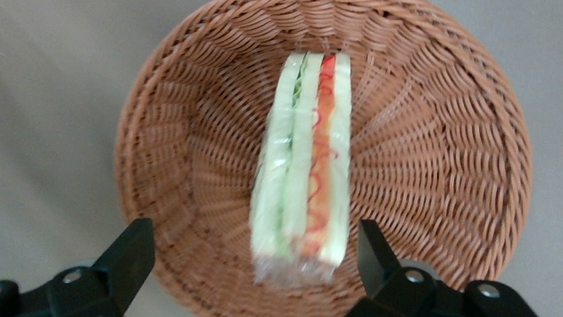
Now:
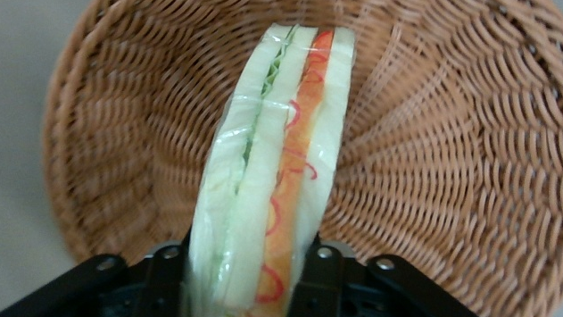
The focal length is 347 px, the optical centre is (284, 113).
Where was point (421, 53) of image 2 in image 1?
[390, 72]
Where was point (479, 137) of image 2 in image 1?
[443, 132]
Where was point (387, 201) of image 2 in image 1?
[377, 188]
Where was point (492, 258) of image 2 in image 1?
[462, 226]
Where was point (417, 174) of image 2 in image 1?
[398, 165]
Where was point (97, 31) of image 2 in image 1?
[155, 77]
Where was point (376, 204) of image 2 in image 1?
[368, 191]
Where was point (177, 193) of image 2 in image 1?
[212, 195]
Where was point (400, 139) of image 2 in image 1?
[382, 139]
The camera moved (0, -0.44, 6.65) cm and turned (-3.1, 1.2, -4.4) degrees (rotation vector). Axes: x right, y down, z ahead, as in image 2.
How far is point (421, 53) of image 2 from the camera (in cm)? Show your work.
In image 1: (390, 72)
Lens distortion: small
Corrected for the turn = (390, 72) rotated by (3.1, -1.2, 4.4) degrees = (386, 61)
Parallax in x = 386 − 421 = -35 px
Pixels from centre = 386 − 284 = 102 px
Depth = (focal length × move right − pixels from centre × move ahead) ÷ parallax = (347 × 0 − 102 × 6.65) ÷ (-35) = (0 − 678.3) ÷ (-35) = -678.3 ÷ (-35) = 19.4 cm
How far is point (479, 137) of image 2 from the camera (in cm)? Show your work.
In image 1: (443, 132)
Lens distortion: small
Corrected for the turn = (443, 132) rotated by (3.1, -1.2, 4.4) degrees = (433, 125)
Parallax in x = 433 − 479 = -46 px
Pixels from centre = 433 − 284 = 149 px
Depth = (focal length × move right − pixels from centre × move ahead) ÷ parallax = (347 × 0 − 149 × 6.65) ÷ (-46) = (0 − 990.85) ÷ (-46) = -990.85 ÷ (-46) = 21.5 cm
